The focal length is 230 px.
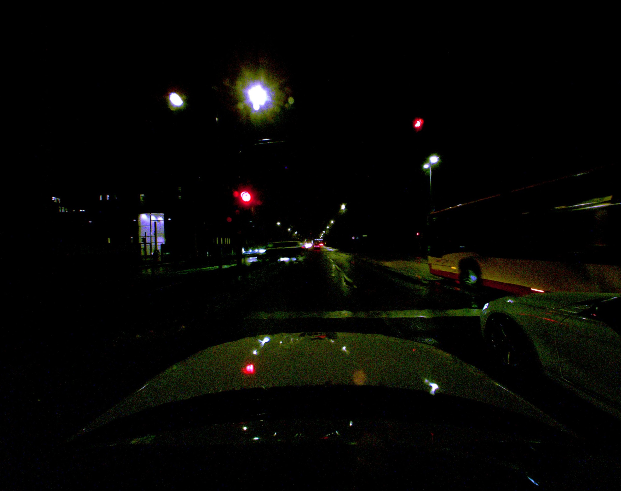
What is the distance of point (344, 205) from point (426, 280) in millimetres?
45113

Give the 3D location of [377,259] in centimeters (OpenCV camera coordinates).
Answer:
(574, 135, 2112)

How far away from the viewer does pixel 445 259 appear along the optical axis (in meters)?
8.70

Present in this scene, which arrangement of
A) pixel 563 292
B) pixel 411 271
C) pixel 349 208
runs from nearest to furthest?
pixel 563 292 < pixel 411 271 < pixel 349 208

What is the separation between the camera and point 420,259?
19.2m

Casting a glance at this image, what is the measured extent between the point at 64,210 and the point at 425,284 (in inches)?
372

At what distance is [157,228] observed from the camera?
2864 centimetres

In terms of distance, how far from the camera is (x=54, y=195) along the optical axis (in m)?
2.97

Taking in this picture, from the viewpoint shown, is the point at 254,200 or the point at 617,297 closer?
the point at 617,297

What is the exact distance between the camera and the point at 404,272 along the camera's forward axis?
39.4ft

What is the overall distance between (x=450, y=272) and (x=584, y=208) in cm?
367

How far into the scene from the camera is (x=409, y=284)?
343 inches

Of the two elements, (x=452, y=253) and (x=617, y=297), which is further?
(x=452, y=253)

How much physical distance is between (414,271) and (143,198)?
48540mm

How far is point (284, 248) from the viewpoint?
77.0 ft

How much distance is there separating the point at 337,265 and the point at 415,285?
333 inches

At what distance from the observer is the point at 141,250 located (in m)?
32.5

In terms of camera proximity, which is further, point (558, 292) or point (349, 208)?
point (349, 208)

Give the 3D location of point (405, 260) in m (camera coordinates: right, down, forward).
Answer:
(7.24, 1.32, 18.51)

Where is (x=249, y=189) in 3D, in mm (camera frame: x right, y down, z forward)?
(-2486, -2035, 8790)

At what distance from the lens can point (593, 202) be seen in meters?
4.83

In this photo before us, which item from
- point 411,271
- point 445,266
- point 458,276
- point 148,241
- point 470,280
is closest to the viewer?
point 470,280

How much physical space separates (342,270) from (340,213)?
45.5m
